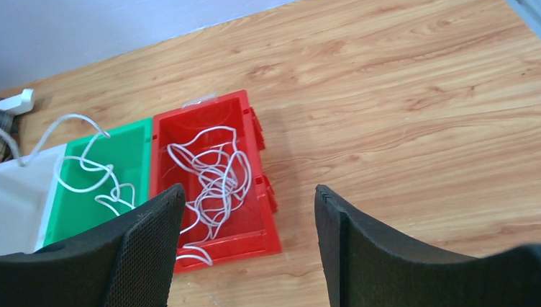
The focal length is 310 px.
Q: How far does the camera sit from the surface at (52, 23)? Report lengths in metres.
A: The camera sees the surface at (52, 23) at a depth of 0.53 metres.
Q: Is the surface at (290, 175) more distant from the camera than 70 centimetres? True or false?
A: False
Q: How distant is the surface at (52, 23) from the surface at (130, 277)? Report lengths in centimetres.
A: The direct distance between the surface at (130, 277) and the surface at (52, 23) works out to 62 centimetres.
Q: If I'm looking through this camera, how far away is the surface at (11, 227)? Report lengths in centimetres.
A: In this image, the depth of the surface at (11, 227) is roughly 40 centimetres.
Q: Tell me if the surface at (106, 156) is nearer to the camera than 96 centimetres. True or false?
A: True
